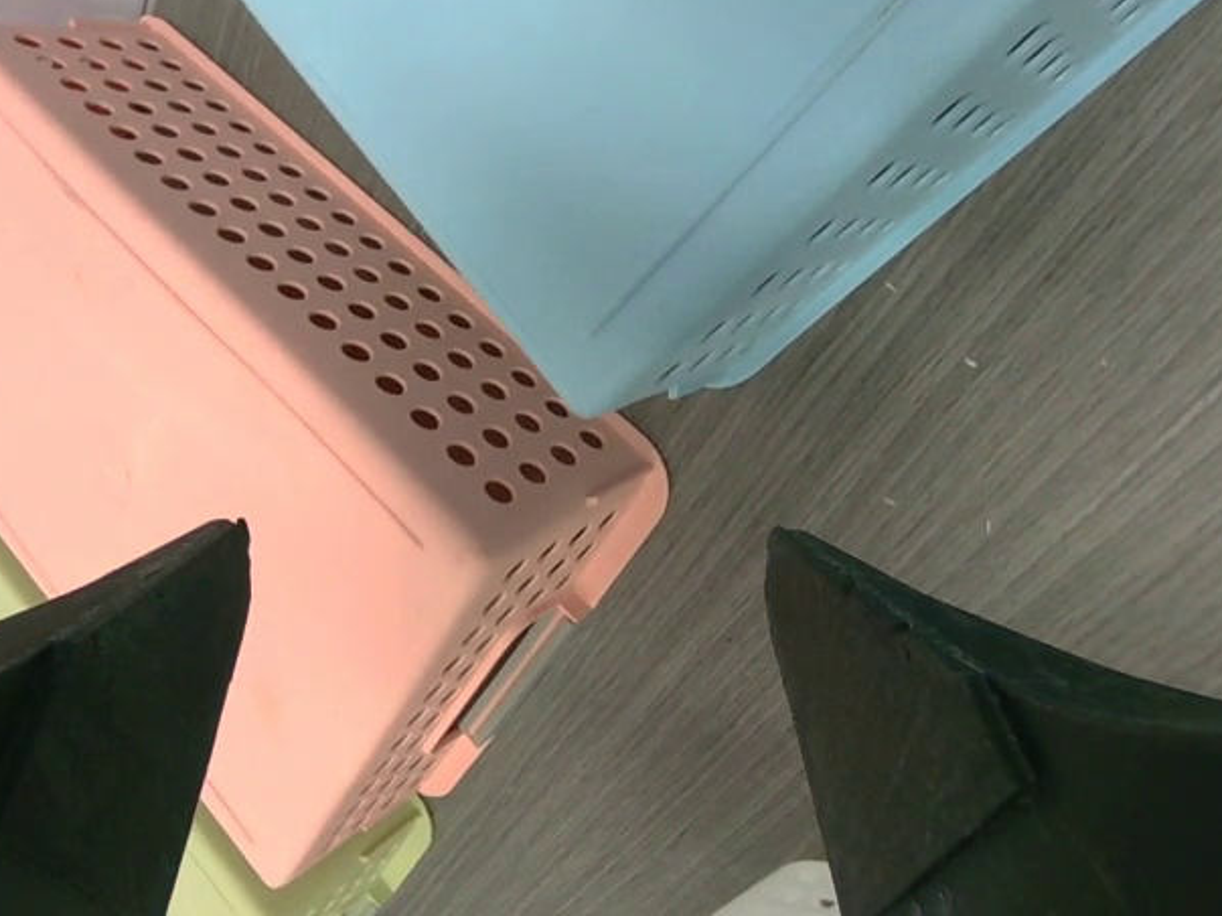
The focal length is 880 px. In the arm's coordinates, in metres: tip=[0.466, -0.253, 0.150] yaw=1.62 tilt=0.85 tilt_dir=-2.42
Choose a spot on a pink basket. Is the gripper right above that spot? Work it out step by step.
Pink basket: pixel (213, 353)
Going straight down, the gripper lands at: (769, 409)
Offset right in the picture ≈ -0.133 m
Offset up in the picture ≈ 0.016 m
Picture right, in the arm's axes = (cos(yaw), sin(yaw)) = (cos(1.62), sin(1.62)) = (-0.049, 0.999)
Picture up, in the arm's axes = (-sin(yaw), cos(yaw)) = (-0.999, -0.049)
Move = offset right * picture right + offset up * picture up = -0.133 * (-0.049, 0.999) + 0.016 * (-0.999, -0.049) = (-0.009, -0.134) m
Target = tip + move = (0.466, -0.253) + (-0.009, -0.134) = (0.457, -0.387) m
Distance to move = sqrt((-0.009)^2 + (-0.134)^2) = 0.134 m
Lined up (within 0.02 m)? 0.134 >= 0.02, so no
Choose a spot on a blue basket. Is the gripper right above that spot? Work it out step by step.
Blue basket: pixel (673, 126)
Going straight down, the gripper lands at: (769, 409)
Offset right in the picture ≈ 0.010 m (measured in the arm's xy plane; from this camera angle, the point appears left of the landing spot)
Offset up in the picture ≈ 0.069 m
Picture right, in the arm's axes = (cos(yaw), sin(yaw)) = (cos(1.62), sin(1.62)) = (-0.049, 0.999)
Picture up, in the arm's axes = (-sin(yaw), cos(yaw)) = (-0.999, -0.049)
Move = offset right * picture right + offset up * picture up = 0.010 * (-0.049, 0.999) + 0.069 * (-0.999, -0.049) = (-0.069, 0.007) m
Target = tip + move = (0.466, -0.253) + (-0.069, 0.007) = (0.397, -0.246) m
Distance to move = sqrt((-0.069)^2 + 0.007^2) = 0.069 m
Lined up (within 0.02 m)? 0.069 >= 0.02, so no
